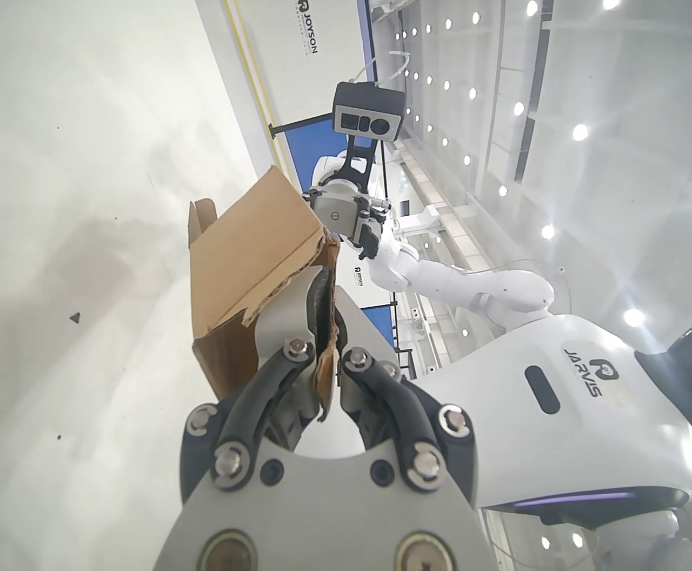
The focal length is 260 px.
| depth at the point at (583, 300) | 369.0 cm. |
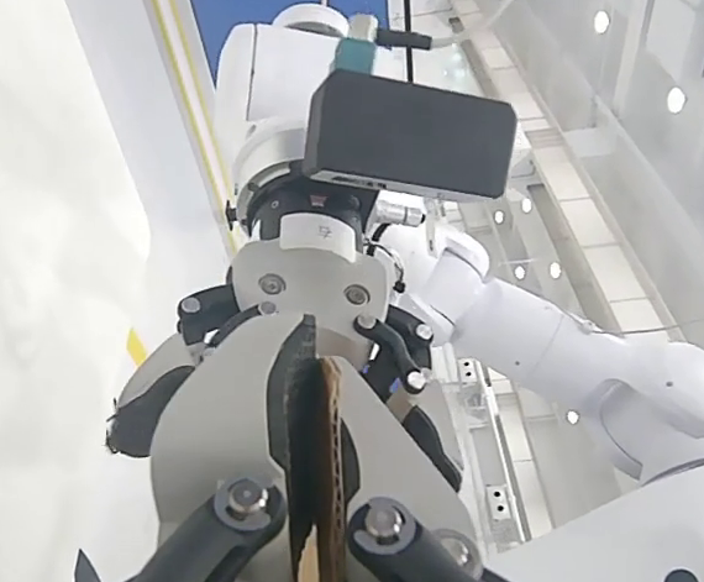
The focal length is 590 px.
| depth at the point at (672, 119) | 521.8 cm. |
